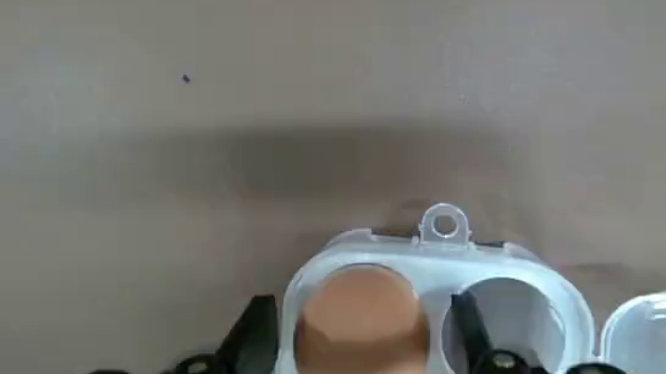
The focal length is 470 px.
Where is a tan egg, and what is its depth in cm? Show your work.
Location: (362, 329)
Endpoints: (295, 343), (428, 343)
Span in the image = 428 − 295 = 133 px
True span ≈ 4.0 cm
Depth = focal length × true span ÷ span in the image = 470 × 4.0 ÷ 133 = 14.1 cm
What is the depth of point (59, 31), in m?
0.19
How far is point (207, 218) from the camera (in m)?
0.19
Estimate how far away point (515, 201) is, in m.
0.18
